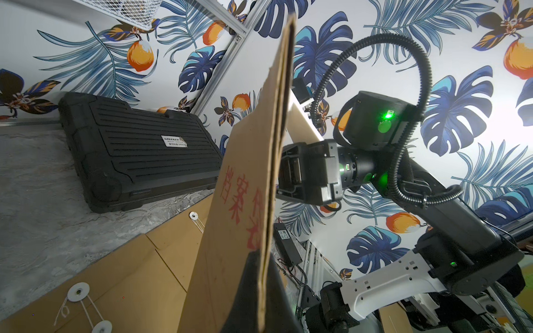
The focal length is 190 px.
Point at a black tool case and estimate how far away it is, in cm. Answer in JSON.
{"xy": [135, 168], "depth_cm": 39.8}
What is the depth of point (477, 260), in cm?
30.4
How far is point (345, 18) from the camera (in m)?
0.613
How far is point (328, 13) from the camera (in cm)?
62.8
